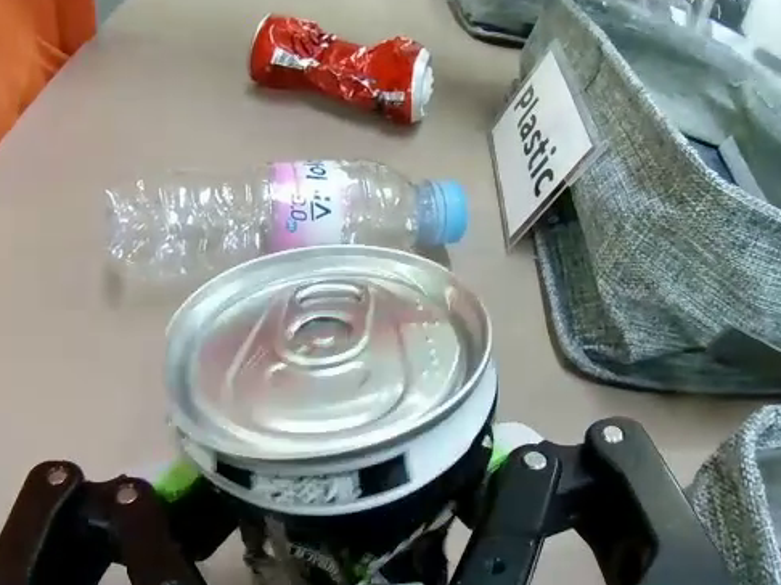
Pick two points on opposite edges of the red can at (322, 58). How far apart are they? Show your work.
Real size ≈ 12.8 cm
Edges: (254, 39), (432, 89)
Size in pixels = √((432 - 254)² + (89 - 39)²) = 185 px
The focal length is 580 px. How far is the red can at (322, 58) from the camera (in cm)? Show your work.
Depth = focal length × real size / size in pixels = 580 × 12.8 / 185 = 40.1 cm
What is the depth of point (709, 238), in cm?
19.1
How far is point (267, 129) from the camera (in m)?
0.377
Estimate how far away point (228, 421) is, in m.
0.096
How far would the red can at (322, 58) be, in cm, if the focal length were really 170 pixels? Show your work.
Depth = focal length × real size / size in pixels = 170 × 12.8 / 185 = 11.8 cm
